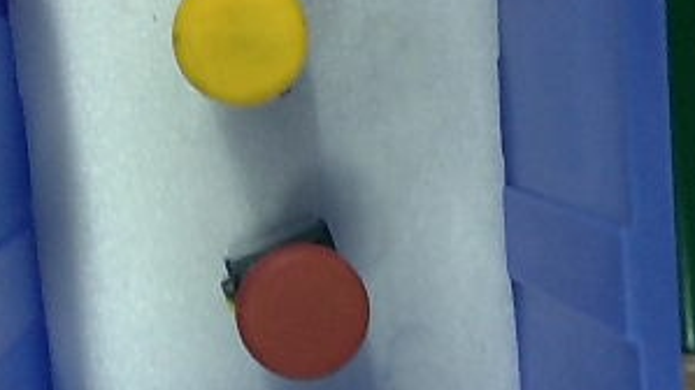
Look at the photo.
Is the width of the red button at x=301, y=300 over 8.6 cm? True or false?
false
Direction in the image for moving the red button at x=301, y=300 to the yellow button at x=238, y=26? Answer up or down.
up
